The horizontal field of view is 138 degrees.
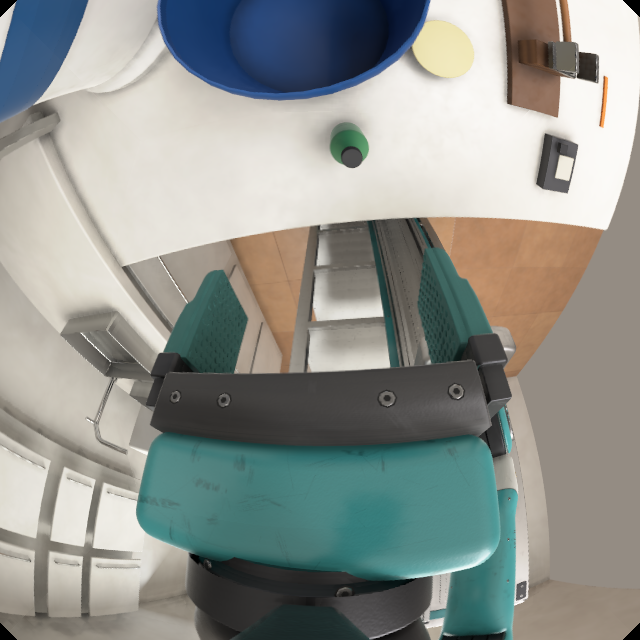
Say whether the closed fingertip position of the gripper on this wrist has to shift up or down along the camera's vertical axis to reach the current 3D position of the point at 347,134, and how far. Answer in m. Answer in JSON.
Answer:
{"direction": "up", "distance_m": 0.248}

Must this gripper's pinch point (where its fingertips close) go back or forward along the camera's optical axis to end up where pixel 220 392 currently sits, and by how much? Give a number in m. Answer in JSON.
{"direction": "back", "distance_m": 0.061}

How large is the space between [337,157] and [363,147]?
0.041 meters

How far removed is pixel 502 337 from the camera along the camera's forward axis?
1.152 feet

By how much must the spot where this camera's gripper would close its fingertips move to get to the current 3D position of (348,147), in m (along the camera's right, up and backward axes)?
(0.035, 0.207, -0.163)

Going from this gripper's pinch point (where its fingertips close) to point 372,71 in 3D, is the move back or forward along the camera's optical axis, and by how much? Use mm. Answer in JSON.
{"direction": "forward", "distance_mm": 39}

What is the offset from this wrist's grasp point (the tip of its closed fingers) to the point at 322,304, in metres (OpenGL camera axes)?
(0.007, 0.044, -0.913)

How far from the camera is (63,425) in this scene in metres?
1.044

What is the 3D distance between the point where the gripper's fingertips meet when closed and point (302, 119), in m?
0.438

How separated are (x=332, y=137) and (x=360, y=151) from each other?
7.2 cm

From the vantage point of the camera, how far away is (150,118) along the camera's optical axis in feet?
1.170

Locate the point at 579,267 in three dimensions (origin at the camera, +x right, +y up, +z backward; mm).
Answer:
(2187, 442, -1443)

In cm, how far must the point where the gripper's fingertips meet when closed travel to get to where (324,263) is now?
110.6

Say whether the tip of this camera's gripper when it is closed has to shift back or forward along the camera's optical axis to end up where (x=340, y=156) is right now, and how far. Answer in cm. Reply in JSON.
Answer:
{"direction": "forward", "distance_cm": 19.5}

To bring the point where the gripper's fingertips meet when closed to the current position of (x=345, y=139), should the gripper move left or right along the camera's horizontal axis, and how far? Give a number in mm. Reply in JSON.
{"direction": "right", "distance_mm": 33}

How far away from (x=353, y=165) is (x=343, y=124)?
14.9cm

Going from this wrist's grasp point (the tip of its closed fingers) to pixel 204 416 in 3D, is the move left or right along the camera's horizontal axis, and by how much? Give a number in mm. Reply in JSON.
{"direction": "left", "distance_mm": 34}

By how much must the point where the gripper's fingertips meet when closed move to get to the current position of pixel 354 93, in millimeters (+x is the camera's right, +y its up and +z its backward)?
(58, 383, -216)

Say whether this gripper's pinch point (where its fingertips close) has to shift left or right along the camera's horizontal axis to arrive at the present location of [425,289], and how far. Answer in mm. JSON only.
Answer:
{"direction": "right", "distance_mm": 45}

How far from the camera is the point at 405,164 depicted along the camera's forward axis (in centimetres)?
44.5
